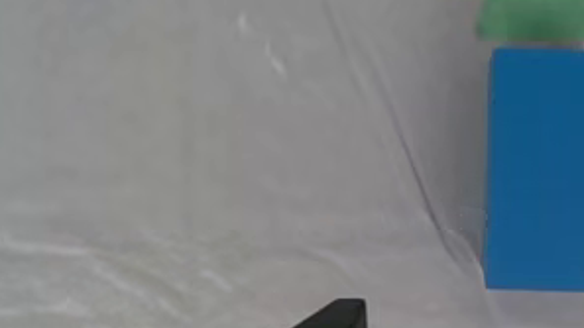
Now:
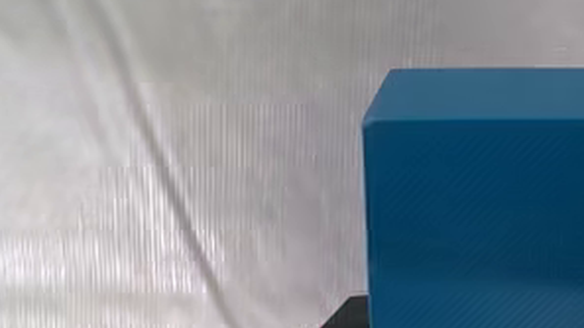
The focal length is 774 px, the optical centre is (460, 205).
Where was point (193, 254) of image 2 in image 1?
[428, 211]
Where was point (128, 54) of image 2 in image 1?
[396, 111]
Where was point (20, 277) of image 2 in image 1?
[341, 231]
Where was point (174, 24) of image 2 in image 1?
[418, 95]
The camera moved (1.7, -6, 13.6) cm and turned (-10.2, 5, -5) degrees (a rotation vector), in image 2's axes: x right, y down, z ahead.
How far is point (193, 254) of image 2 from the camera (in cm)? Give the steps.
Same point in image 1: (428, 211)
Lens distortion: small
Without the rotation = (428, 211) rotated by (10.2, -5, 5) degrees = (365, 66)
Disparity in y = 66 - 254 = -188 px
Pixels from centre = 66 - 205 = -139 px
Depth = (focal length × move down - pixels from centre × move ahead) / disparity = (774 × (-6) - (-139) × 13.6) / (-188) = (-4644 - (-1890.4)) / (-188) = -2753.6 / (-188) = 14.6 cm
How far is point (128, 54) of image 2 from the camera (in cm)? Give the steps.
Same point in image 1: (396, 111)
Lens distortion: small
Without the rotation = (396, 111) rotated by (10.2, -5, 5) degrees = (338, -44)
Disparity in x = 338 - 128 = 210 px
Pixels from centre = 338 - 460 = -122 px
Depth = (focal length × move right - pixels from centre × move ahead) / disparity = (774 × 1.7 - (-122) × 13.6) / 210 = (1315.8 - (-1659.2)) / 210 = 2975 / 210 = 14.2 cm
